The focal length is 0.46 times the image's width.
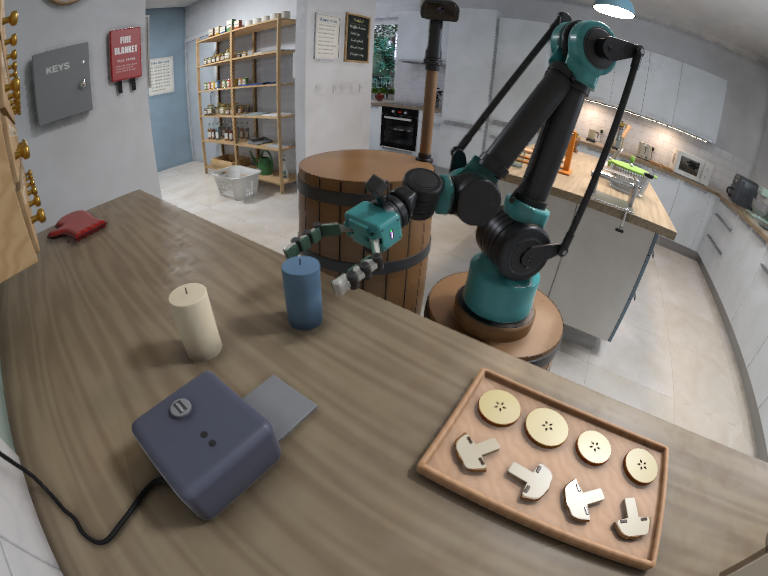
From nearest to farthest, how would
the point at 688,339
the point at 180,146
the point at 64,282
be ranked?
the point at 64,282 → the point at 688,339 → the point at 180,146

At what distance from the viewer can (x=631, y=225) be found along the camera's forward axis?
1365mm

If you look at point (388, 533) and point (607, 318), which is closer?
point (388, 533)

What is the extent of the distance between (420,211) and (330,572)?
0.549 meters

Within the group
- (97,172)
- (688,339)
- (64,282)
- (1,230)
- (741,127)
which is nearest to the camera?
(1,230)

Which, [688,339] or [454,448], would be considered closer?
[454,448]

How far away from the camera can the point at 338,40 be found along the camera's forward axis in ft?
7.842

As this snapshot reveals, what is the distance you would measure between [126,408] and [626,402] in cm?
199.3

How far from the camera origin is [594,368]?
1681 millimetres

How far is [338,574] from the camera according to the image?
0.245m

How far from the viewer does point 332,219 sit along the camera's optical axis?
2.626ft

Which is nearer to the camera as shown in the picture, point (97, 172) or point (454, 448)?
point (454, 448)

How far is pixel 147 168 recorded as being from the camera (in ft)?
5.364

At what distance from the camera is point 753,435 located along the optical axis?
113.1 cm

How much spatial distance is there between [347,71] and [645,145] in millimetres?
3333

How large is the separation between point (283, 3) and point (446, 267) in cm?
334.1

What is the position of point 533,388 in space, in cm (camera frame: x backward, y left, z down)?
(-44.7, -20.8, 14.0)

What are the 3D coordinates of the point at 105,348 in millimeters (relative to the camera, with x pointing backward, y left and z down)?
(-445, 454, 99)

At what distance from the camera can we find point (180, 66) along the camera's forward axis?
4158 mm

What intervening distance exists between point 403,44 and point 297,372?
5167mm

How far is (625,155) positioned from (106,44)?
14.936ft

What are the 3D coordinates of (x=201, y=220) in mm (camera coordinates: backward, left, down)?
(-862, 497, -184)

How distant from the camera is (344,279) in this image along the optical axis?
18.59 inches
